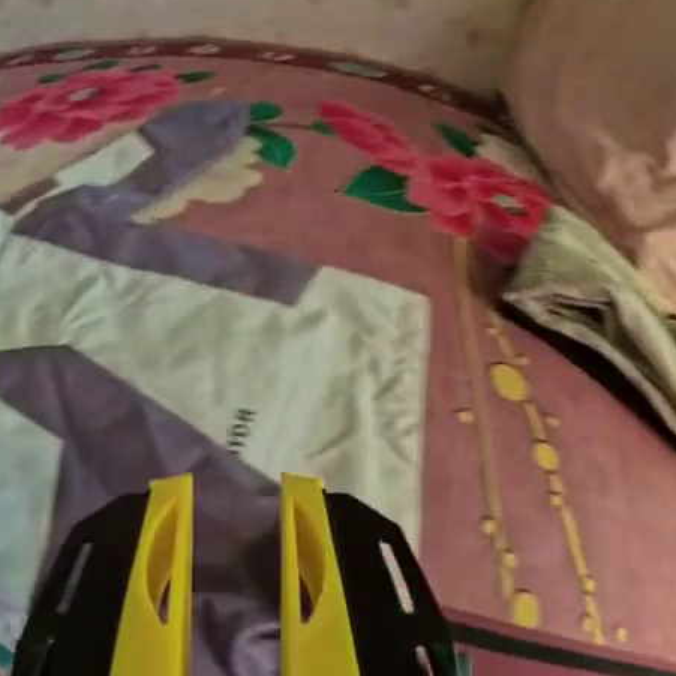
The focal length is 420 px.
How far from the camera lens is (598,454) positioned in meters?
0.54

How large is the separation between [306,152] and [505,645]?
3.070 feet

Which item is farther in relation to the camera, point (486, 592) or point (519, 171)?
point (519, 171)

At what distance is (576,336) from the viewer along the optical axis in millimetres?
635

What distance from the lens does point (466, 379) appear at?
0.55 m

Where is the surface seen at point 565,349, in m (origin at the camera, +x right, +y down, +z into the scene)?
(0.376, -0.004, 0.668)

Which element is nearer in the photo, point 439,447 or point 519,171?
point 439,447

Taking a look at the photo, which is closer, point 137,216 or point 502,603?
point 502,603

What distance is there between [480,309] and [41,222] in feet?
2.20

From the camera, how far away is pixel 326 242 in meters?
0.68

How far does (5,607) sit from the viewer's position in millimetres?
215

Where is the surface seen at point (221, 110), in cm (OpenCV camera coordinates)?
(-22.9, -53.9, 91.0)

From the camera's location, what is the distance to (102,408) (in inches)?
14.44

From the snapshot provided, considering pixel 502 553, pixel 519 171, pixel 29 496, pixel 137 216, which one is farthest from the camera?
pixel 519 171

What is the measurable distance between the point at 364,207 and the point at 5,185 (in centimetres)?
69.7

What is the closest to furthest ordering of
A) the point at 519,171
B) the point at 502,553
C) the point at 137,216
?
1. the point at 502,553
2. the point at 137,216
3. the point at 519,171

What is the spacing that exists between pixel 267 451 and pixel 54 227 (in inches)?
18.09

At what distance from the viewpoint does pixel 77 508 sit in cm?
29.3

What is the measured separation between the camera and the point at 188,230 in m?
0.63

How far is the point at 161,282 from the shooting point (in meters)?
0.50

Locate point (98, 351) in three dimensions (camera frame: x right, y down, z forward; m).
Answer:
(-0.259, 0.002, 0.414)

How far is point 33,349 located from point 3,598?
276 millimetres

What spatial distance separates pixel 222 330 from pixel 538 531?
432mm
